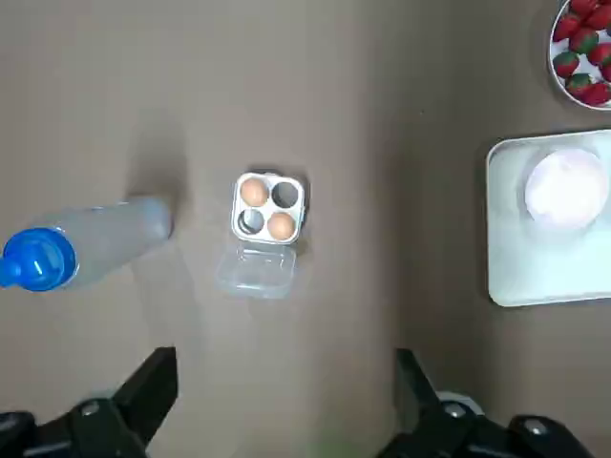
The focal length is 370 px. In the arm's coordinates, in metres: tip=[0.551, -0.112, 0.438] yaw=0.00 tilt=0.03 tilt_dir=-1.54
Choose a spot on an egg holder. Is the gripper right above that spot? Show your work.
Egg holder: at (249, 219)
Spot straight below the gripper: (306, 223)
Error right in the picture ≈ -0.089 m
Error up in the picture ≈ 0.007 m
Picture right, in the arm's axes = (cos(yaw), sin(yaw)) = (cos(0.00), sin(0.00)) = (1.000, 0.000)
Picture up, in the arm's axes = (-sin(yaw), cos(yaw)) = (0.000, 1.000)
Move = error right * picture right + error up * picture up = -0.089 * (1.000, 0.000) + 0.007 * (0.000, 1.000) = (-0.089, 0.007) m
New position = tip + move = (0.551, -0.112) + (-0.089, 0.007) = (0.462, -0.105) m
Distance to move = sqrt((-0.089)^2 + 0.007^2) = 0.089 m
Lined up (within 0.02 m)? 0.089 >= 0.02, so no
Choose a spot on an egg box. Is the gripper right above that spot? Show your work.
Egg box: at (268, 212)
Spot straight below the gripper: (306, 223)
Error right in the picture ≈ -0.057 m
Error up in the picture ≈ 0.020 m
Picture right, in the arm's axes = (cos(yaw), sin(yaw)) = (cos(0.00), sin(0.00)) = (1.000, 0.000)
Picture up, in the arm's axes = (-sin(yaw), cos(yaw)) = (0.000, 1.000)
Move = error right * picture right + error up * picture up = -0.057 * (1.000, 0.000) + 0.020 * (0.000, 1.000) = (-0.057, 0.020) m
New position = tip + move = (0.551, -0.112) + (-0.057, 0.020) = (0.494, -0.092) m
Distance to move = sqrt((-0.057)^2 + 0.020^2) = 0.060 m
Lined up (within 0.02 m)? 0.060 >= 0.02, so no
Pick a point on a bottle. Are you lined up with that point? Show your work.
Bottle: at (71, 247)
Spot straight below the gripper: (306, 223)
Error right in the picture ≈ -0.235 m
Error up in the picture ≈ 0.004 m
Picture right, in the arm's axes = (cos(yaw), sin(yaw)) = (cos(0.00), sin(0.00)) = (1.000, 0.000)
Picture up, in the arm's axes = (-sin(yaw), cos(yaw)) = (0.000, 1.000)
Move = error right * picture right + error up * picture up = -0.235 * (1.000, 0.000) + 0.004 * (0.000, 1.000) = (-0.235, 0.004) m
New position = tip + move = (0.551, -0.112) + (-0.235, 0.004) = (0.316, -0.108) m
Distance to move = sqrt((-0.235)^2 + 0.004^2) = 0.235 m
Lined up (within 0.02 m)? 0.235 >= 0.02, so no
